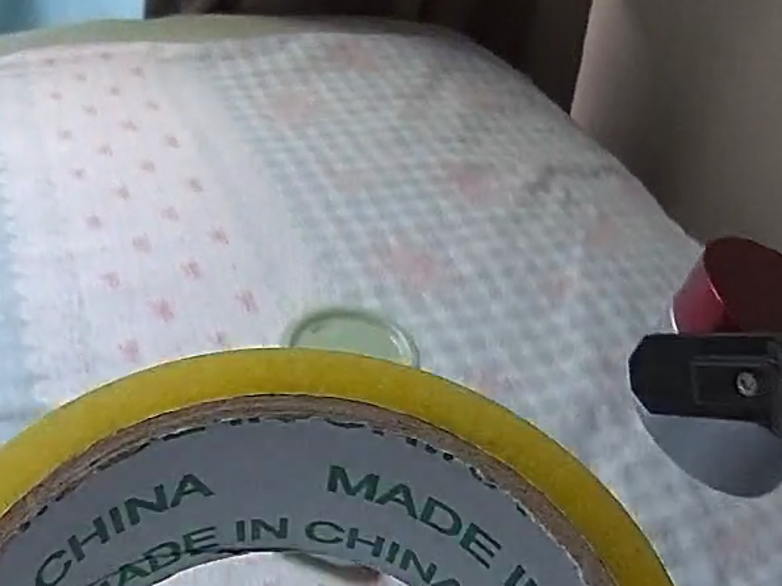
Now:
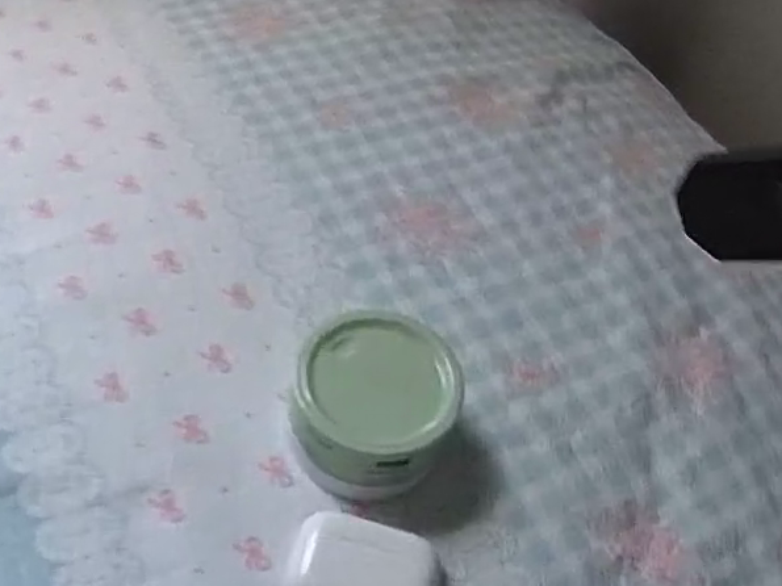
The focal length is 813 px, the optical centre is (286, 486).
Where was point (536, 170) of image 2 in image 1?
[515, 237]
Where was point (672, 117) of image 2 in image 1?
[646, 209]
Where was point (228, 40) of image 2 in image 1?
[267, 118]
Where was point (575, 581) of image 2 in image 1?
hidden
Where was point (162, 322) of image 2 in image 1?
[180, 312]
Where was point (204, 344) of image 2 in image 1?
[212, 332]
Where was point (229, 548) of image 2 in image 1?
hidden
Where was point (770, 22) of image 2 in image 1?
[754, 141]
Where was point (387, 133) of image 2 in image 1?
[389, 199]
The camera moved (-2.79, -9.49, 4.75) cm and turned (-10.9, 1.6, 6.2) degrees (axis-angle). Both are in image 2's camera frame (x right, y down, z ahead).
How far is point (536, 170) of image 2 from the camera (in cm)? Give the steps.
Match in image 1: (515, 237)
Lens distortion: too large to triangulate
Depth by eye ≈ 42.9 cm
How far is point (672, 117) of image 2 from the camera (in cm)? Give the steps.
Match in image 1: (646, 209)
Lens distortion: too large to triangulate
Depth by eye ≈ 49.1 cm
